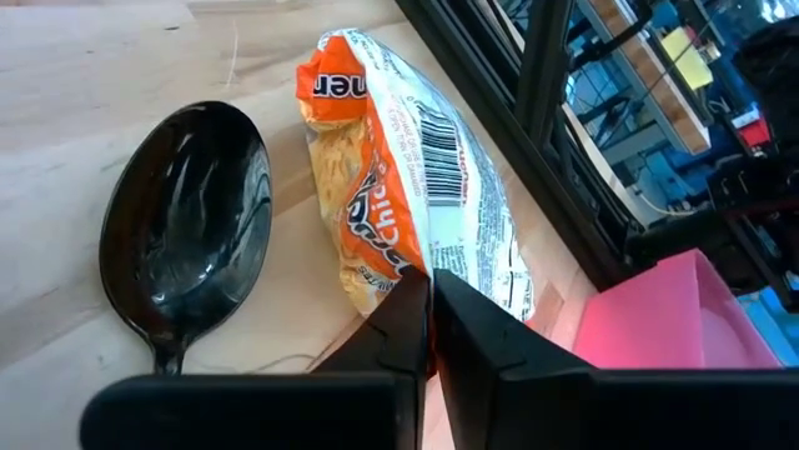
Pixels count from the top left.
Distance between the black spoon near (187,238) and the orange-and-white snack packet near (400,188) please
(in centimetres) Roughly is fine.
5 centimeters.
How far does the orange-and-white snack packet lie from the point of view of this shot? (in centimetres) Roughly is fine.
11 centimeters.
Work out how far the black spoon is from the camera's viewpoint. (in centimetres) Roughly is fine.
10 centimeters.
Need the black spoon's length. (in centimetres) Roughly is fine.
6 centimeters.
